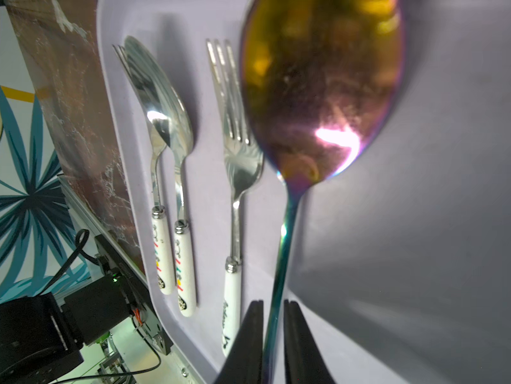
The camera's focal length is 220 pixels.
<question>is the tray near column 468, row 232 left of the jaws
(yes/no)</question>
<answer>no</answer>
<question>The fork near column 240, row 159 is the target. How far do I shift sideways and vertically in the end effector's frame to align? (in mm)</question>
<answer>left 15 millimeters / up 57 millimeters</answer>
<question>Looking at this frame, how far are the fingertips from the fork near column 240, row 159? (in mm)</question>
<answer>around 64 millimeters</answer>
